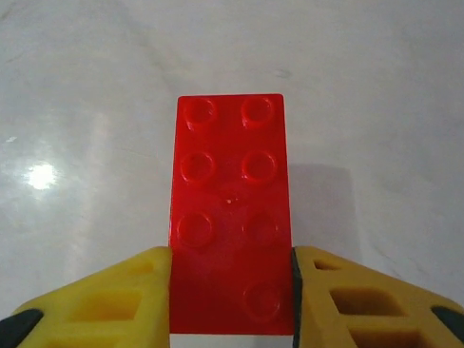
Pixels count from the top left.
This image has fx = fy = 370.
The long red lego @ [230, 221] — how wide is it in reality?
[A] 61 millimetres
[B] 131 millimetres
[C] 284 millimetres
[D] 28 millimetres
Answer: D
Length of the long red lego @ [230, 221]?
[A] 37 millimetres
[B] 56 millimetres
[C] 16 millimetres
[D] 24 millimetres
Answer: B
